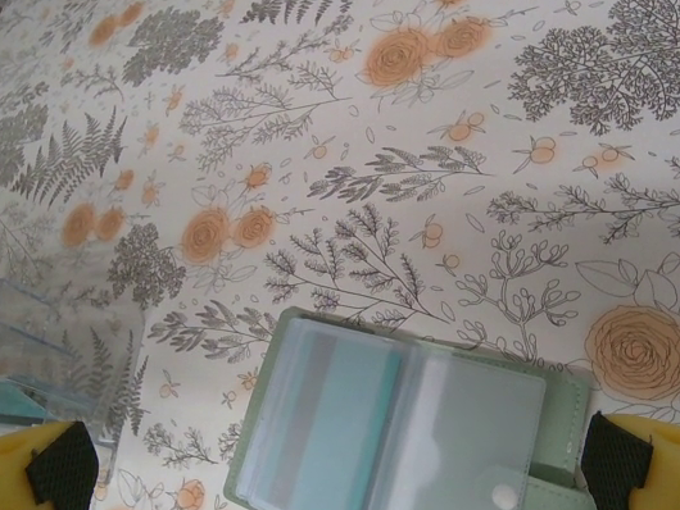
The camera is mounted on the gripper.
The z-distance from the camera to the teal credit card at [325, 426] is 24.1 cm.
Point [244, 469] lies at roughly 25.6 cm from the camera.
Between point [431, 372] and point [268, 313], the one more in the foreground is point [431, 372].
Looking at point [286, 21] and point [669, 63], what sits nearer the lens is point [669, 63].
Between point [250, 149] and point [535, 377], the greater distance from the camera belongs to point [250, 149].
